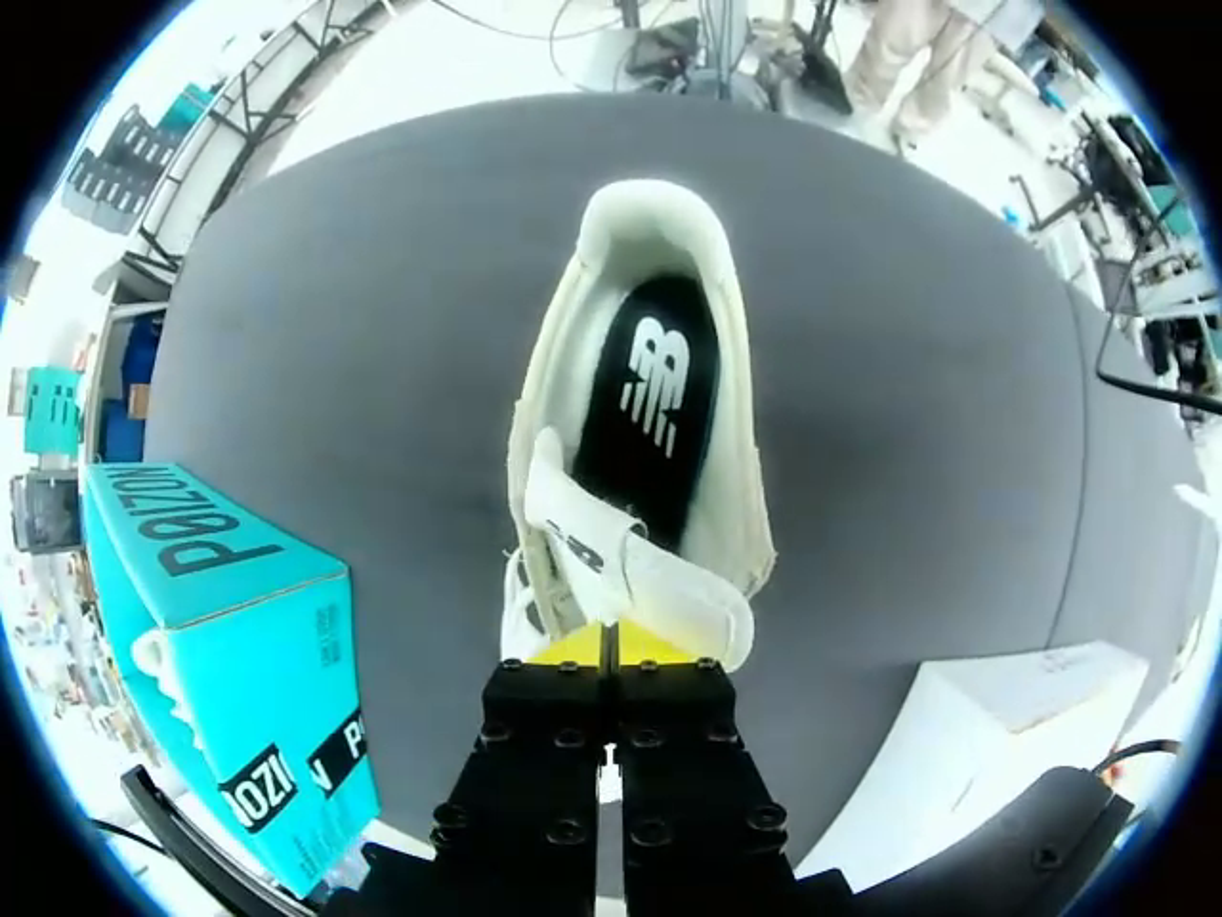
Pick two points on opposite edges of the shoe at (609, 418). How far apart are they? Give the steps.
Real span ≈ 8.4 cm
Edge pixels: (514, 417), (753, 422)
Apparent span = √((753 − 514)² + (422 − 417)²) = 239 px
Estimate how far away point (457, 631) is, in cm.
22.6
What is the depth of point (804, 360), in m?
0.205
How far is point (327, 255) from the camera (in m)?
0.245
